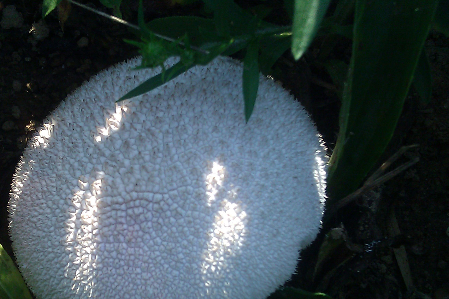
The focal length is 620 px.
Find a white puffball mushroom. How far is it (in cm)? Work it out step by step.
Location: (165, 204)
Endpoints: (21, 270), (317, 136)
Size in the image = sqrt((317 - 21)^2 + (270 - 136)^2) = 325 px
Real size: about 10.0 cm
Distance from the camera = focal length * real size / size in the image = 620 * 10.0 / 325 = 19.1 cm
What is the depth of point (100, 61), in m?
0.261
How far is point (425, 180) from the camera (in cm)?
24.7
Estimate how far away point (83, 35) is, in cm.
26.0
